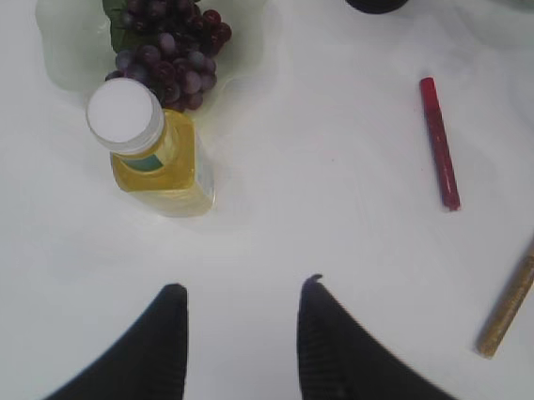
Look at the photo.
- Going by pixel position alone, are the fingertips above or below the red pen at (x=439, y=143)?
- below
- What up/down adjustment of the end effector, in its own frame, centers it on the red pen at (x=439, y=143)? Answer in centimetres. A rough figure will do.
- down 4 cm
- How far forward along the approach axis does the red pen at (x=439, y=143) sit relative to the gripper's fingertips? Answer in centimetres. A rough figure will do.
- 32 cm
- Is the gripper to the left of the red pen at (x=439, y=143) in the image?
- yes
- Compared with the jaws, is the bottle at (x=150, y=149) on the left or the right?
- left
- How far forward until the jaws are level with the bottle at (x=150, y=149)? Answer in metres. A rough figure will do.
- 0.16 m
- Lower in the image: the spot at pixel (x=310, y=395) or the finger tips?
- the spot at pixel (x=310, y=395)
